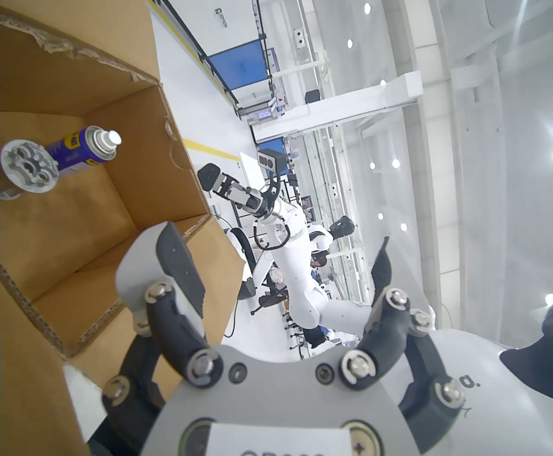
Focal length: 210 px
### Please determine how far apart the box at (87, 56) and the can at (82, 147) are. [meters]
Roughly 0.10m.

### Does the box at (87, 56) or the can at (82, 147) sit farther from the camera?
The can.

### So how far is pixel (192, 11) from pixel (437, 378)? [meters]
Roughly 3.77m.

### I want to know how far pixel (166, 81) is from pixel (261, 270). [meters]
Roughly 2.25m.

